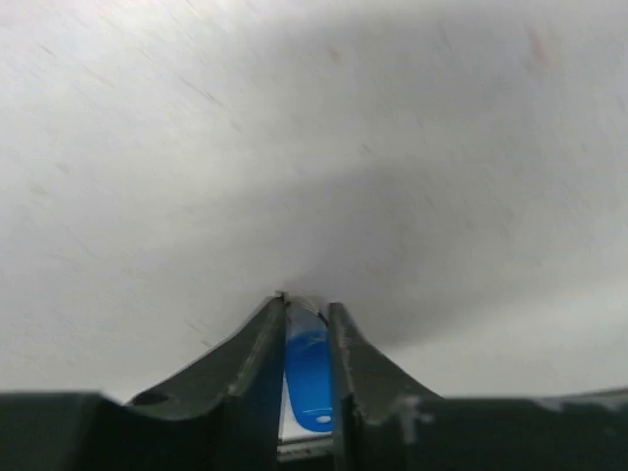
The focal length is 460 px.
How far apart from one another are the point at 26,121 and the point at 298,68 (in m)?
0.079

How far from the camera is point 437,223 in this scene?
0.145m

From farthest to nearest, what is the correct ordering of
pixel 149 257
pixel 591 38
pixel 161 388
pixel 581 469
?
1. pixel 149 257
2. pixel 591 38
3. pixel 161 388
4. pixel 581 469

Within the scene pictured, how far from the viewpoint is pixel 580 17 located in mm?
123

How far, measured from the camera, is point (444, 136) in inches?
5.30

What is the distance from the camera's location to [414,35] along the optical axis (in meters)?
0.124

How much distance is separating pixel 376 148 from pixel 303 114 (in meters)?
0.023

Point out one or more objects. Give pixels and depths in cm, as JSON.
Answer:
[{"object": "blue key", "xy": [308, 369], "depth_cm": 14.6}]

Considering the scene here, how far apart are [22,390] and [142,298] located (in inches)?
2.55

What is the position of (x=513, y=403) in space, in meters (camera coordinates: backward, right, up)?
(-0.033, 0.015, -0.012)

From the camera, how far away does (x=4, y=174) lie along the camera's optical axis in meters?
0.139

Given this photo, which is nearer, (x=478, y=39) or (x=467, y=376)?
(x=478, y=39)

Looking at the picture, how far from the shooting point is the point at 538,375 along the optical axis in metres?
0.168

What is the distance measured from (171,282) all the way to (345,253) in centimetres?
5.8

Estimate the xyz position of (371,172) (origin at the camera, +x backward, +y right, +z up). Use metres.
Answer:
(-0.139, 0.017, 0.019)

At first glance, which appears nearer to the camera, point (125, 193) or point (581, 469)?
point (581, 469)

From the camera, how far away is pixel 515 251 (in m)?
0.149

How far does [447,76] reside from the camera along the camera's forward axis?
0.421 feet
